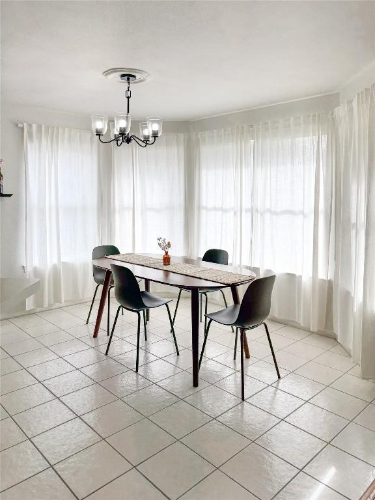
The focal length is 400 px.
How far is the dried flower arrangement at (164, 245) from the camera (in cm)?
394.5
